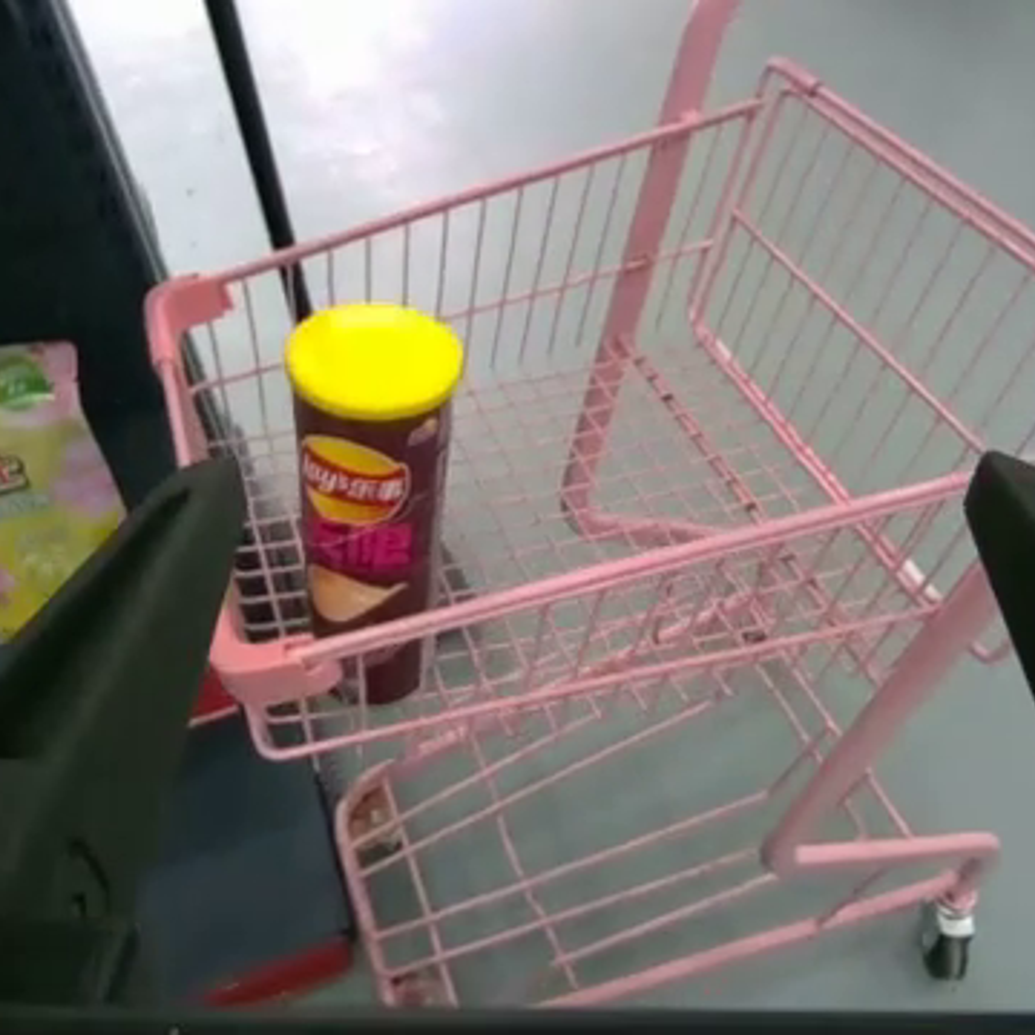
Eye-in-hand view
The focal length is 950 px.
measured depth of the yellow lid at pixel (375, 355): 36.5 cm
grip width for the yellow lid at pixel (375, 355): 6.6 cm
